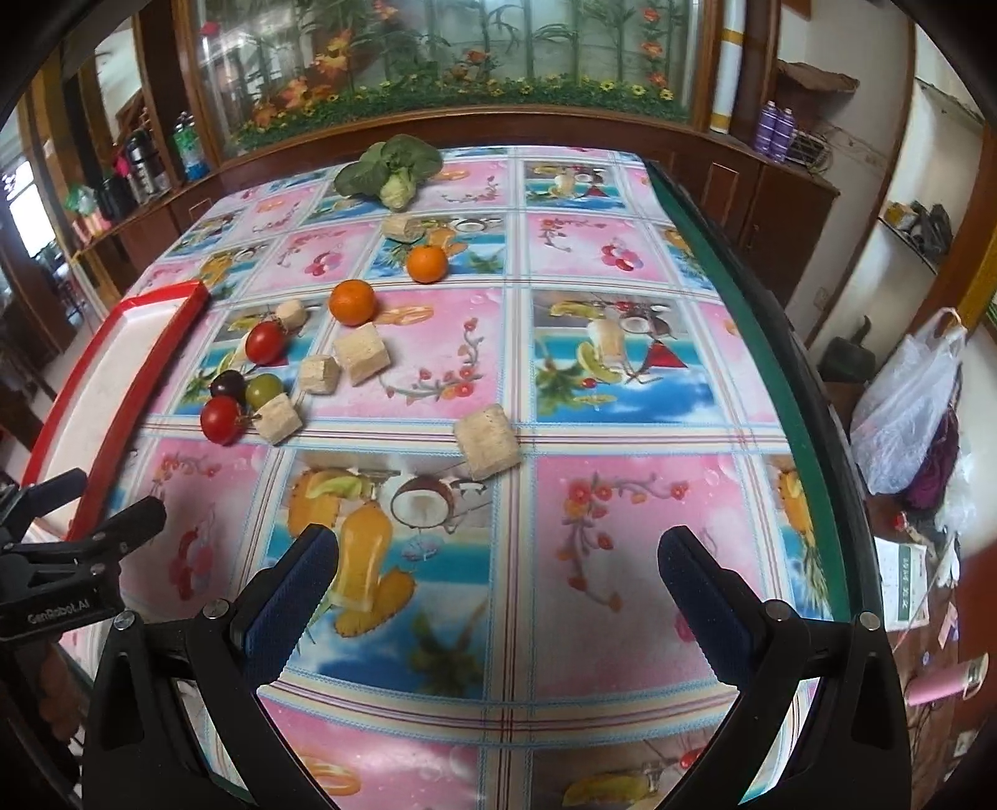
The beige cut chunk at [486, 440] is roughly 2.6 centimetres across.
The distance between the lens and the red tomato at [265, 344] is 23.6 centimetres.
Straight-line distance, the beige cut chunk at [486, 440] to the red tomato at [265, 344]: 18.2 centimetres.
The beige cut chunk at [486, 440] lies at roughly 17.9 centimetres from the camera.
